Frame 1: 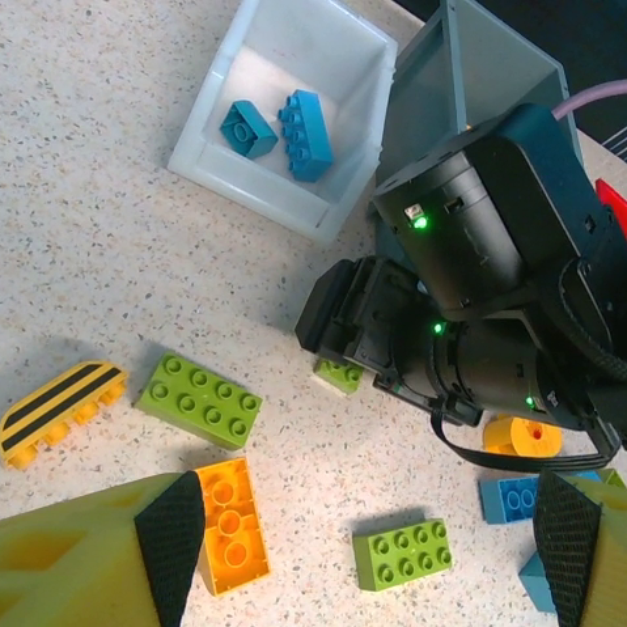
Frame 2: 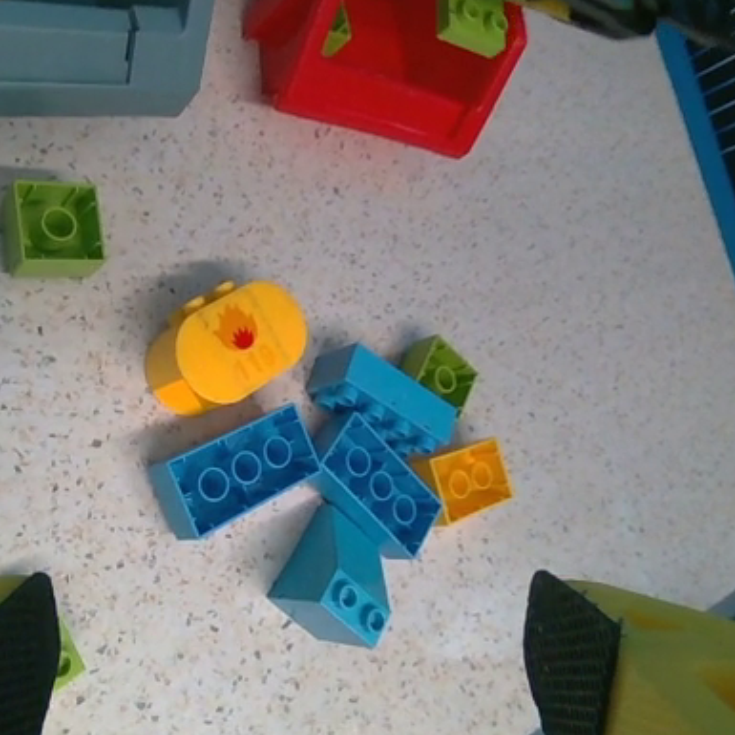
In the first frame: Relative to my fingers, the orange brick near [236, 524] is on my left.
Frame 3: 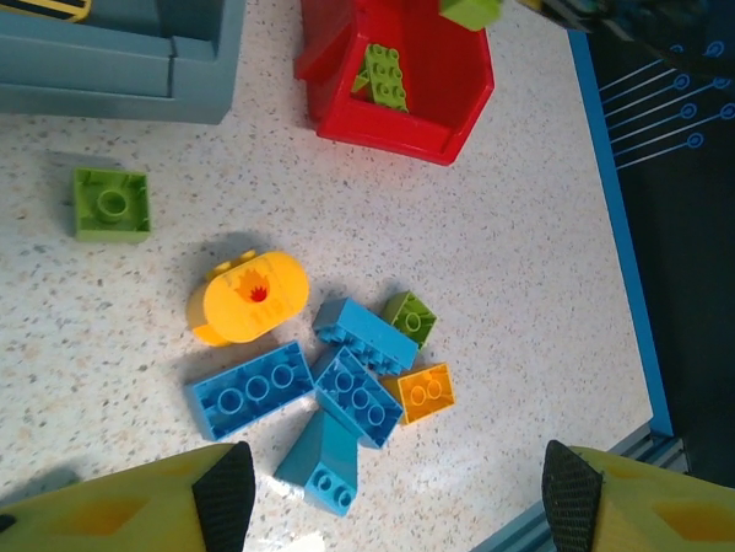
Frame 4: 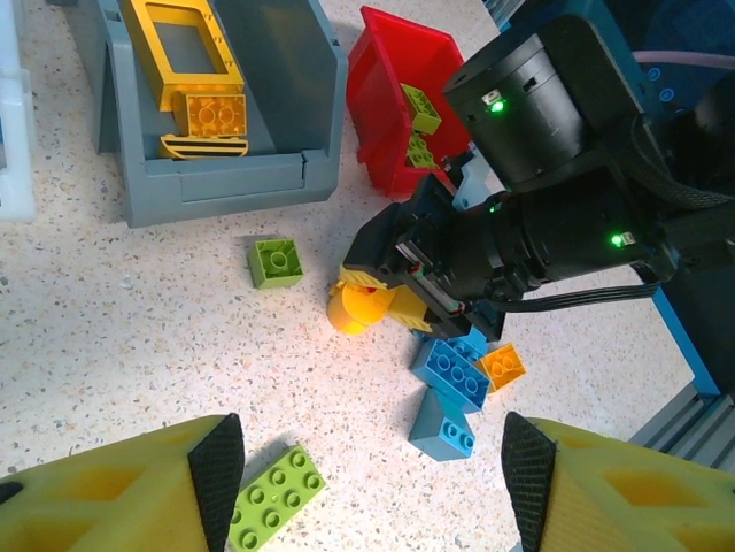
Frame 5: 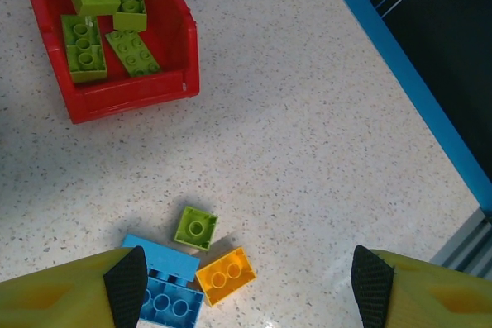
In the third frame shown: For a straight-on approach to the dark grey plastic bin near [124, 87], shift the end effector 12.7 centimeters to the left and 5.9 centimeters up.
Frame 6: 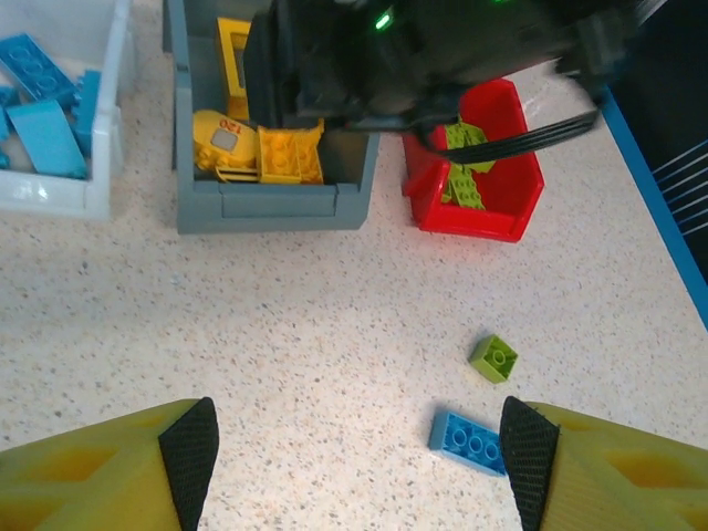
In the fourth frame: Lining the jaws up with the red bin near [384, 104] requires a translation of 0.7 centimeters to the right and 2.6 centimeters up.
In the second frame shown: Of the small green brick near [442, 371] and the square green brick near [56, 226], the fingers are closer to the square green brick.
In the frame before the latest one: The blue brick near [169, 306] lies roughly 20.3 centimeters from the fingertips.
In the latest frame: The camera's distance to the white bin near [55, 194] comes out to 29.2 centimeters.
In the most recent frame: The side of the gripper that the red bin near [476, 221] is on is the right.
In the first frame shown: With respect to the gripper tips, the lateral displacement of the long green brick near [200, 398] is 9.5 centimeters to the left.
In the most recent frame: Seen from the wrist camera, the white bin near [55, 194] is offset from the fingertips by 21.0 centimeters to the left.
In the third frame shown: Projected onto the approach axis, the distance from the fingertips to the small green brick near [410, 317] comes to 22.9 centimeters.
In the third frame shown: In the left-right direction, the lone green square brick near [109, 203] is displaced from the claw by 14.2 centimeters to the left.
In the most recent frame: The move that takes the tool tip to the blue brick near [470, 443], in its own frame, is 9.2 centimeters to the right, 21.8 centimeters down and 18.2 centimeters forward.
